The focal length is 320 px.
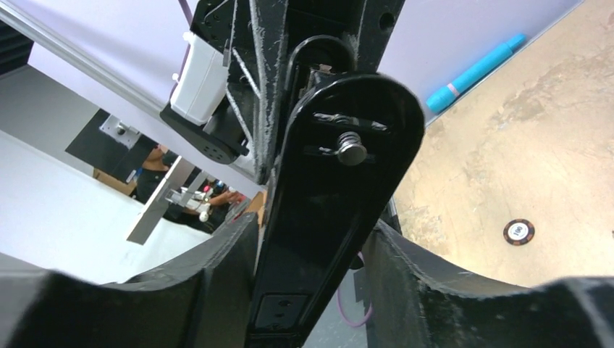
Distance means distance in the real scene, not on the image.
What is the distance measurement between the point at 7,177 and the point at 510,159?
10.489ft

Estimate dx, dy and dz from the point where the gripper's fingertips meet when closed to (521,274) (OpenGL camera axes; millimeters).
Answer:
(276, -100, -261)

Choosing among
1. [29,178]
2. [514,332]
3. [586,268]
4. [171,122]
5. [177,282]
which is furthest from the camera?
[29,178]

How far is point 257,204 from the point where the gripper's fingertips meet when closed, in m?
0.94

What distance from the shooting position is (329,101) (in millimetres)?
75

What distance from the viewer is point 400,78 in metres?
0.74

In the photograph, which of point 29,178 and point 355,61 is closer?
point 355,61

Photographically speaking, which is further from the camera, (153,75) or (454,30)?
(153,75)

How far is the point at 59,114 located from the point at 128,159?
2.22m

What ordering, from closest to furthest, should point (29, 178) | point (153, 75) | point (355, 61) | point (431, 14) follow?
point (355, 61) → point (431, 14) → point (153, 75) → point (29, 178)

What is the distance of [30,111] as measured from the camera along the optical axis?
2597 mm

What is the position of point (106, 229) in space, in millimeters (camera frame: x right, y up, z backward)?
(-1666, -412, -2518)

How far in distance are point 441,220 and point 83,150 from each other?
1190 mm

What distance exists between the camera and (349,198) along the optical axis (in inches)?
3.69

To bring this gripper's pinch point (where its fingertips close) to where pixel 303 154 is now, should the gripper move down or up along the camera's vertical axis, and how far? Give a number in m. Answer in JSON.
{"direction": "up", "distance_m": 0.033}

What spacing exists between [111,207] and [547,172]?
9.941 ft

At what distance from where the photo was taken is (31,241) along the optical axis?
2.19 meters

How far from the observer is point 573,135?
17.85 inches

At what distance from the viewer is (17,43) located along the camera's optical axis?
2.63 meters

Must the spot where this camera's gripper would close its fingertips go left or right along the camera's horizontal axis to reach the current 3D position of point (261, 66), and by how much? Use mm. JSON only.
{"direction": "left", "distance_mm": 19}

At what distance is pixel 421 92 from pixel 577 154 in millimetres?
388

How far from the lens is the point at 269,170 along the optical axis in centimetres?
12.9

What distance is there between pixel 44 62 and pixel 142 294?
3.766 feet

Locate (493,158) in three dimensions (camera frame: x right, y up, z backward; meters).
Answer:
(0.315, 0.035, -0.545)

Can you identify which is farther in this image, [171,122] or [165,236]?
[165,236]

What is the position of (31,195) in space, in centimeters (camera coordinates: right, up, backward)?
(-214.3, -12.9, -236.6)

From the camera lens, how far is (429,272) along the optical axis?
77 mm
